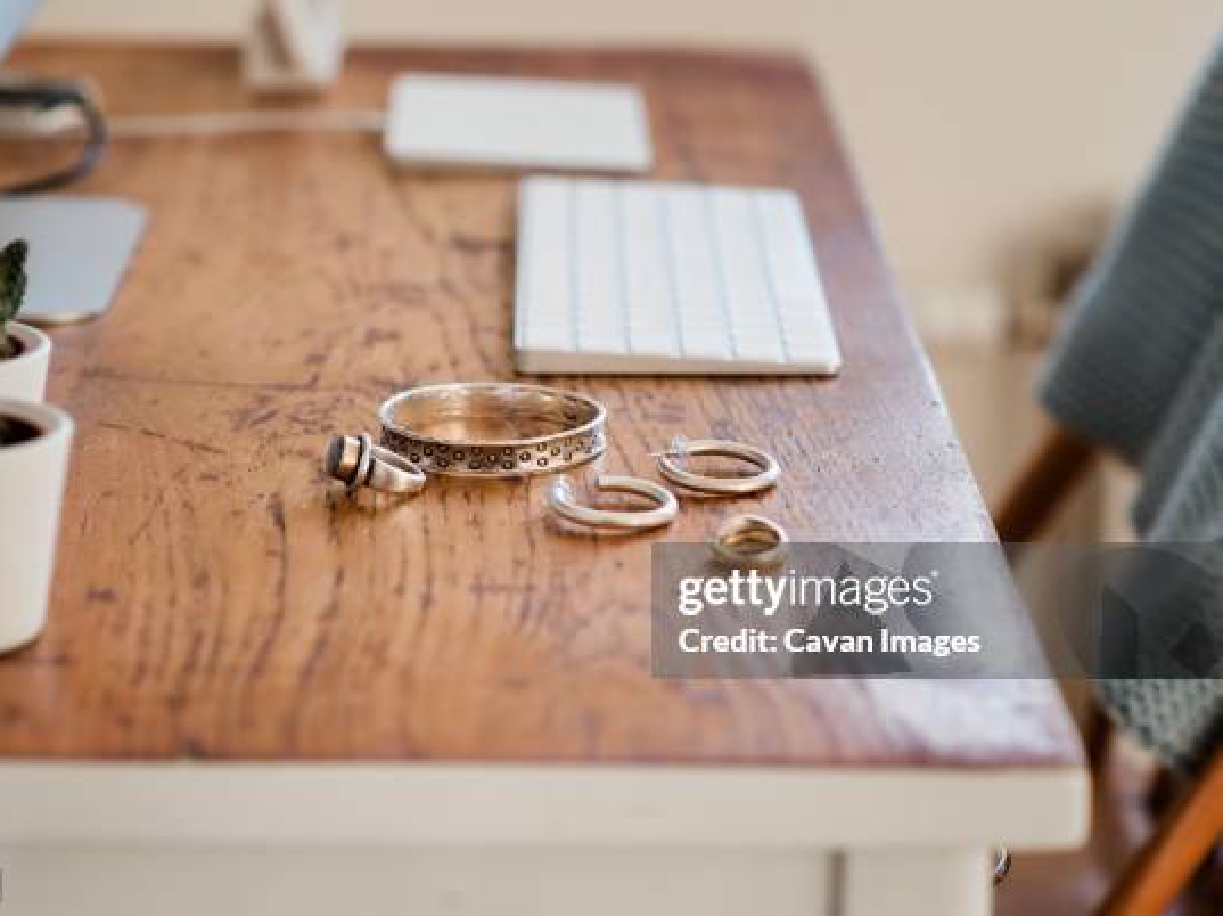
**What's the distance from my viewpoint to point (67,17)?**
~182.8 centimeters

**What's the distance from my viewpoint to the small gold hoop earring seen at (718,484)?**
~95.4 centimeters

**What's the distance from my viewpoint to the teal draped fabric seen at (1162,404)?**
~140.0 centimeters

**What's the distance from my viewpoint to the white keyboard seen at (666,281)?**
~114.5 centimeters

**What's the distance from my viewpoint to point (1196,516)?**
~120.2 centimeters

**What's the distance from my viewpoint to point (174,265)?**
~118.8 centimeters

